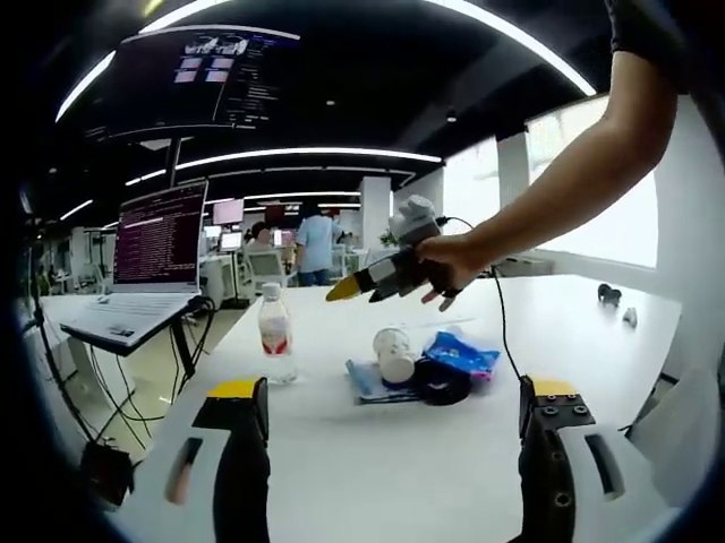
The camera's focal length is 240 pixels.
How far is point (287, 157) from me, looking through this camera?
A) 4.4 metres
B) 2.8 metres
A
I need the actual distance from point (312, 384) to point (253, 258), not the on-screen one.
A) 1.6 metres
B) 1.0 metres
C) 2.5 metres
C
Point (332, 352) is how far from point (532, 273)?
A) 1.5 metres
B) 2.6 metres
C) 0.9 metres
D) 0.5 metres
B
